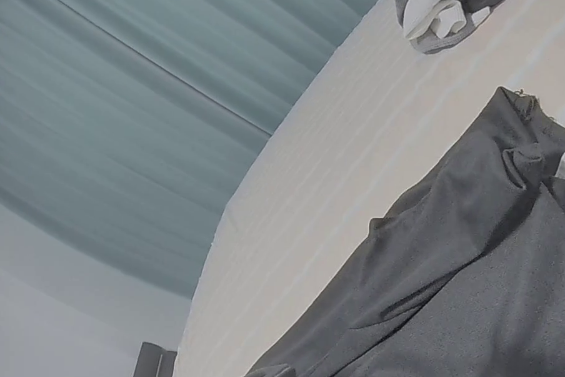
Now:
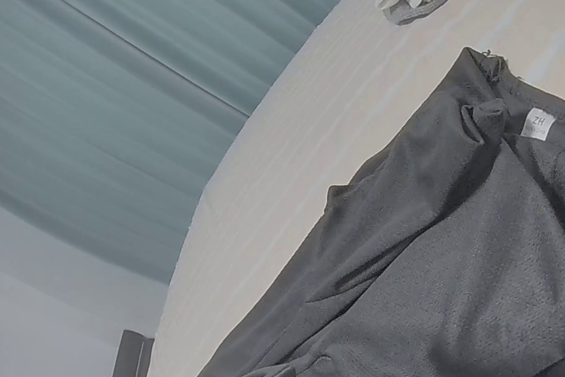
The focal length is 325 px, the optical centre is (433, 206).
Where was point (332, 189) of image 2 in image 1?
[373, 221]
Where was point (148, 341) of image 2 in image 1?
[168, 354]
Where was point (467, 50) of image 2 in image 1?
[500, 90]
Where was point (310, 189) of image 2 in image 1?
[344, 215]
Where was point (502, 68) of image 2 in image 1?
[535, 107]
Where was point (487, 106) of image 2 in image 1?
[526, 151]
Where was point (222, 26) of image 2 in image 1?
[243, 46]
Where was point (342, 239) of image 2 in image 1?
[386, 270]
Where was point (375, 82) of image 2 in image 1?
[405, 112]
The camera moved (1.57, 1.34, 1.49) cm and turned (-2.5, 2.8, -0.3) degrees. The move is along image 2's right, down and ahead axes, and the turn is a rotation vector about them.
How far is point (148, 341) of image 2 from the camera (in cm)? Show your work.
Same point in image 1: (168, 354)
Lens distortion: too large to triangulate
Depth ≈ 169.8 cm
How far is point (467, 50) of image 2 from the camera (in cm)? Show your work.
Same point in image 1: (500, 90)
Lens distortion: too large to triangulate
Depth ≈ 21.8 cm
